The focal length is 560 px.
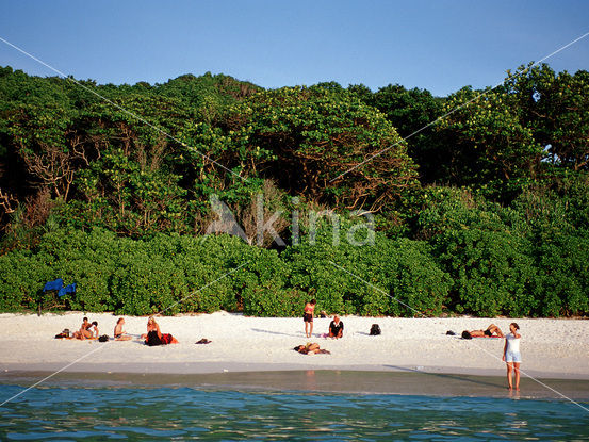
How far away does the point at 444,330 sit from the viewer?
19702mm

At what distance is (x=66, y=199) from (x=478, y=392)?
87.6 ft

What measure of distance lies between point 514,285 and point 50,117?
2549cm

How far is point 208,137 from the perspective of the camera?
30.6 m

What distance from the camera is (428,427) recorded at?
10287 millimetres

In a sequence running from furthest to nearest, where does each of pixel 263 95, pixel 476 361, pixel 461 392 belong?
1. pixel 263 95
2. pixel 476 361
3. pixel 461 392

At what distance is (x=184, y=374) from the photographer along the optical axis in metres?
14.0

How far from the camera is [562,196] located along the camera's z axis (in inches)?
1190

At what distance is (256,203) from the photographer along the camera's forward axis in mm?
28531

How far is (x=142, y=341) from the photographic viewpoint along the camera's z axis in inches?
698

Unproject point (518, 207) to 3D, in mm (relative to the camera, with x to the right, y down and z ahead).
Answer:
(11146, -691, 28253)

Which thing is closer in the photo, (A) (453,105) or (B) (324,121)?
(B) (324,121)

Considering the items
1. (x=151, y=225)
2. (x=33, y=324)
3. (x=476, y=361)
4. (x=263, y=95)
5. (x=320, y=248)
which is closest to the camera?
(x=476, y=361)

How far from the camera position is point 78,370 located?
1439cm

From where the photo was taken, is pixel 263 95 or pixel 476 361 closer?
pixel 476 361

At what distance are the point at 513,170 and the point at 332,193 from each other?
1075cm

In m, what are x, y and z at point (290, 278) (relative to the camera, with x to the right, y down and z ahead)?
(-0.18, 2.42, 23.78)

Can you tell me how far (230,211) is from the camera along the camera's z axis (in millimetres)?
29067

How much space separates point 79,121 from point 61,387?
77.1ft

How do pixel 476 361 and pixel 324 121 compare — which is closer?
pixel 476 361

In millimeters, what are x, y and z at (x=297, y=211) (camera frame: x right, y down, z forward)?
(158, -481, 28299)

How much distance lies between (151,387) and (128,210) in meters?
17.8

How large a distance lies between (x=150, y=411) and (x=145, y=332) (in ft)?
27.3
